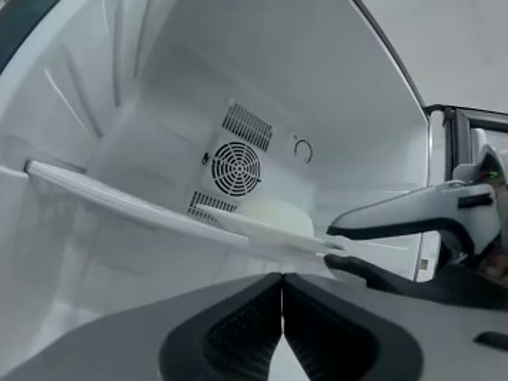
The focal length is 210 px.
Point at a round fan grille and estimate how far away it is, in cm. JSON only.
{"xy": [237, 167], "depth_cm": 31.9}
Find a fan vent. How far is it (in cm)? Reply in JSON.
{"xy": [244, 124], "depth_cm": 33.2}
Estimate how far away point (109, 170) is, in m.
0.215
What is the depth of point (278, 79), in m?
0.302
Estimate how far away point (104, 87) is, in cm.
13.0
